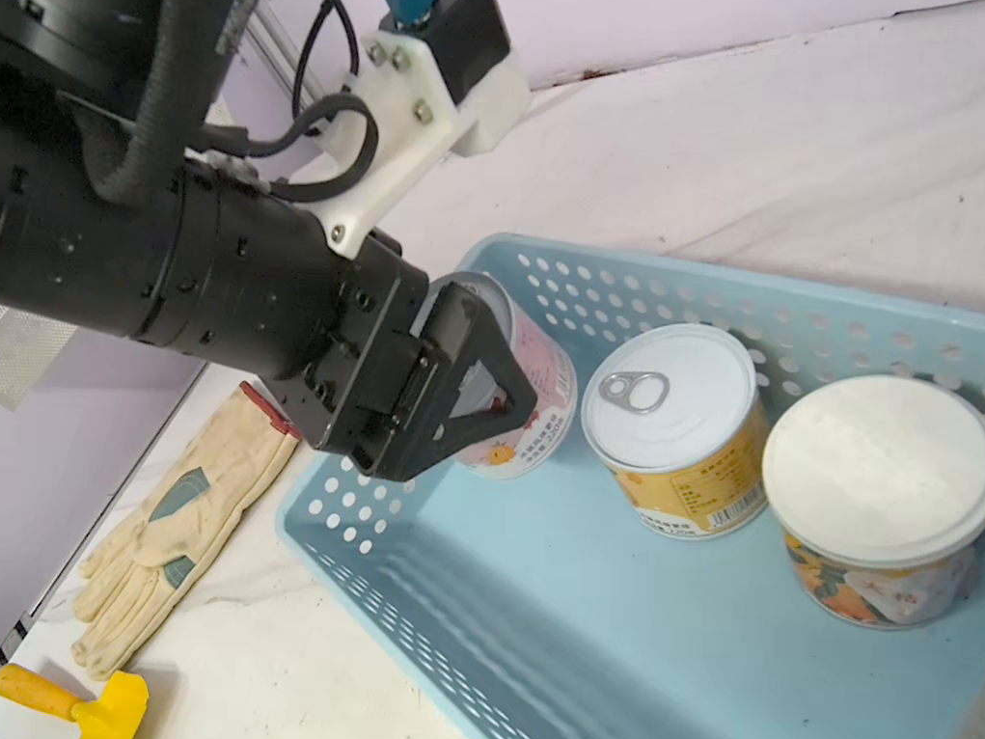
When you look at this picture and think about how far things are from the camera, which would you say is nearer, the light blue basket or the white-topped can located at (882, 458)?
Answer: the white-topped can
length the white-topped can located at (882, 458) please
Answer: 8.9 cm
